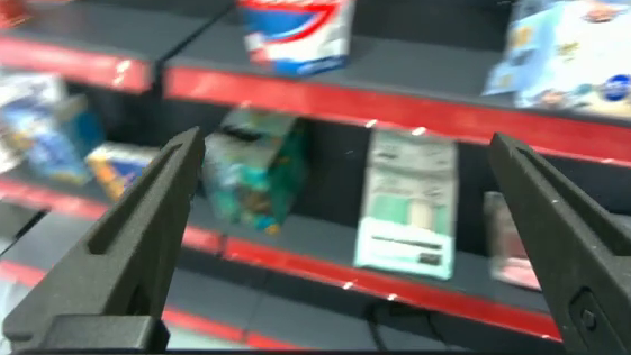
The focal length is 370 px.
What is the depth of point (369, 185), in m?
0.70
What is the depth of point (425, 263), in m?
0.66
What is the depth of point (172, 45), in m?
0.50
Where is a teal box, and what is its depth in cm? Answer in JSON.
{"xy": [53, 130], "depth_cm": 70.9}
